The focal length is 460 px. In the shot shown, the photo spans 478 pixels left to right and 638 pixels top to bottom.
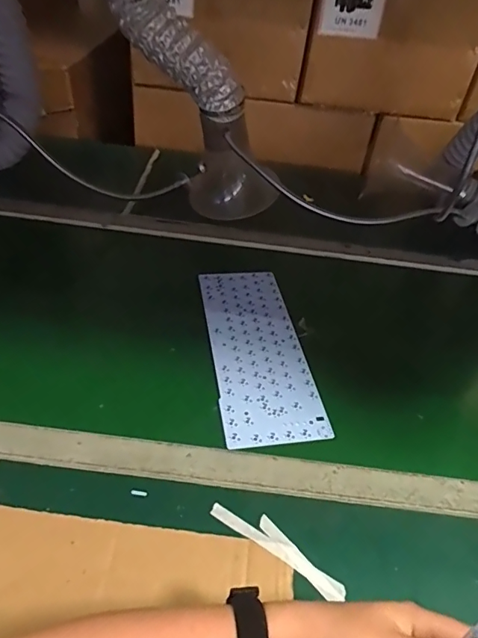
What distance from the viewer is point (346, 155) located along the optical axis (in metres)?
1.060

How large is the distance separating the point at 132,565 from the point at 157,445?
0.114 metres

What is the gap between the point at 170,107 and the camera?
103.7 centimetres

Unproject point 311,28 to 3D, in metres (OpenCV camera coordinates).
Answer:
(0.139, -0.553, 0.877)

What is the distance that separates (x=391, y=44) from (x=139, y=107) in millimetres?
528

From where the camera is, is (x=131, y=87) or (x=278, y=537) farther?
(x=131, y=87)

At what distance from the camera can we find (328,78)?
951mm

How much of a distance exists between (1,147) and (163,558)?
742 millimetres

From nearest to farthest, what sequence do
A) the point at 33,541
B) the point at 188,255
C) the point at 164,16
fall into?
the point at 33,541 → the point at 164,16 → the point at 188,255

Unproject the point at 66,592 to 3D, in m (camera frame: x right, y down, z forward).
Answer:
(-0.142, 0.225, 0.380)

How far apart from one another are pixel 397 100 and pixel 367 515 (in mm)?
869

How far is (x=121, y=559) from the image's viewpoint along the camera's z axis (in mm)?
403

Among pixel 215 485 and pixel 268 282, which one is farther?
pixel 268 282

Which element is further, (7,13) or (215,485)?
(7,13)

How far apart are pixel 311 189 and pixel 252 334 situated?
1.353 ft

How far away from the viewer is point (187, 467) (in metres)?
0.470

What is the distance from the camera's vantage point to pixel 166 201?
2.750ft

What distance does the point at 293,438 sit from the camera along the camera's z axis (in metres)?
0.514

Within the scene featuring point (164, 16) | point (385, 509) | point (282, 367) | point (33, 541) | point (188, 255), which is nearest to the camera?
point (33, 541)

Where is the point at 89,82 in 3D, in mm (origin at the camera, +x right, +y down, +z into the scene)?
(-305, -484, 943)

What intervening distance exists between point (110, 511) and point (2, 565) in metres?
0.093

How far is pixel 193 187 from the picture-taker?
85.9 cm

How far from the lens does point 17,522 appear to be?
410 mm
